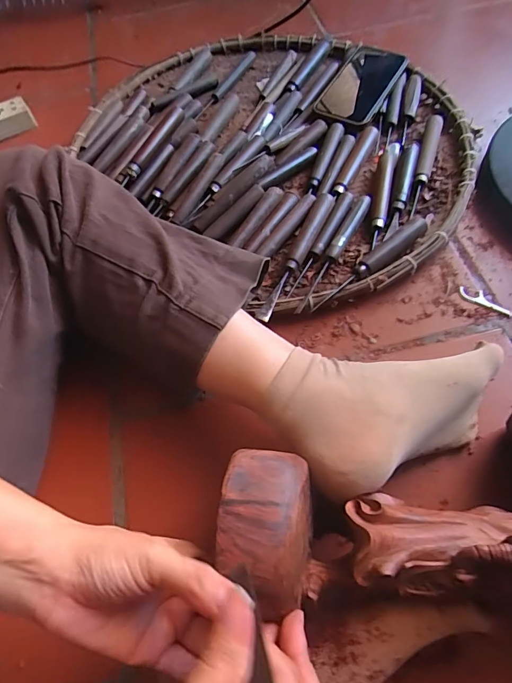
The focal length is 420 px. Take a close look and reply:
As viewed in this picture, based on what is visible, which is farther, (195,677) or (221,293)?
(221,293)

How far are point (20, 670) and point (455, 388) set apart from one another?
0.403 m

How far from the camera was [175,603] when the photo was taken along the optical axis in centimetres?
26.5

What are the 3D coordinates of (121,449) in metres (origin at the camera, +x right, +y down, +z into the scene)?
(-0.131, 0.105, 0.410)

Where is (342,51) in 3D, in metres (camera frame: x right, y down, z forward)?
(0.135, -0.451, 0.654)

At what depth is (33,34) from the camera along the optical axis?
86.3 cm

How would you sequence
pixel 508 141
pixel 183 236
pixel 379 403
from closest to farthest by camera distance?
1. pixel 379 403
2. pixel 183 236
3. pixel 508 141

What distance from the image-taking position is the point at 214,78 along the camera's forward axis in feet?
2.185

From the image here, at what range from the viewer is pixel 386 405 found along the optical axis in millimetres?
305

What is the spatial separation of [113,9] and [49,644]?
1.097 meters

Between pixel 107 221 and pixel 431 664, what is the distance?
436 mm

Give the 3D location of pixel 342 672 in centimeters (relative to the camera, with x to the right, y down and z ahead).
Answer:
(5.2, 20.1, 25.5)

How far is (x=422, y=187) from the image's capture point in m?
0.513

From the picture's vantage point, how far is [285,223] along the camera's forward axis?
48.9 centimetres

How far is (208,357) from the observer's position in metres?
0.341

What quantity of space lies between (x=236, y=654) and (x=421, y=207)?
0.483 meters

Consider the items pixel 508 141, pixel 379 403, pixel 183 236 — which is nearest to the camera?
pixel 379 403

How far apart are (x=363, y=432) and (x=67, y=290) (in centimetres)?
27.5

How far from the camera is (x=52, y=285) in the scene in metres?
0.373

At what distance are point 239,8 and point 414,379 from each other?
0.958 meters

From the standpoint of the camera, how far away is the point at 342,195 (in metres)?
0.510

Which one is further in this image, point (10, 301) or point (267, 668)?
point (10, 301)

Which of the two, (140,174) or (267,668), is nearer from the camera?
(267,668)
